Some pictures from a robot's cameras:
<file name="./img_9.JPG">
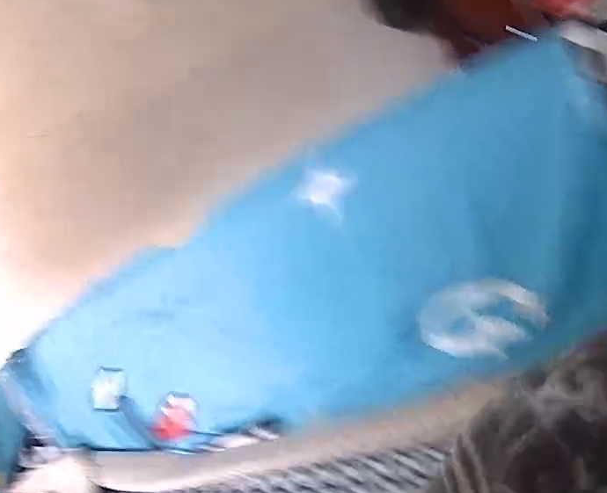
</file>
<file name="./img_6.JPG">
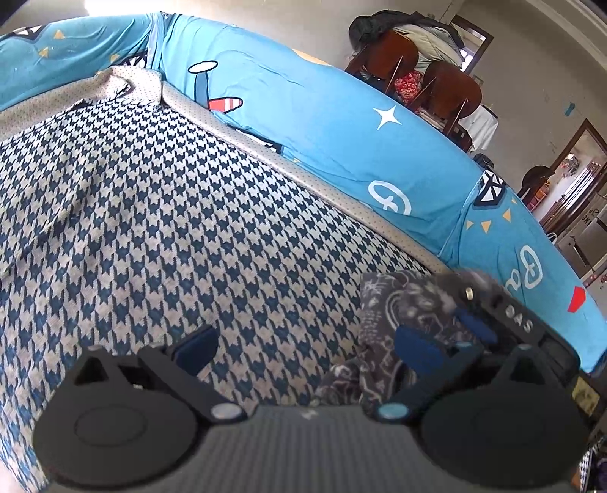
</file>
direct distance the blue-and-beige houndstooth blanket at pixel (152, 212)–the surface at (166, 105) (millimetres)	296
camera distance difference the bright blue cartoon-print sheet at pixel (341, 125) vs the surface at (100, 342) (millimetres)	235
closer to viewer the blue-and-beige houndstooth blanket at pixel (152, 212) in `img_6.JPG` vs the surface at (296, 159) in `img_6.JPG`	blue-and-beige houndstooth blanket at pixel (152, 212) in `img_6.JPG`
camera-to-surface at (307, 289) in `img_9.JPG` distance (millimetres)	443
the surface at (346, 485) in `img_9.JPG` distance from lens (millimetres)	370
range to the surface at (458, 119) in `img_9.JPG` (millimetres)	353
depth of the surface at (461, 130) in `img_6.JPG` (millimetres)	1549
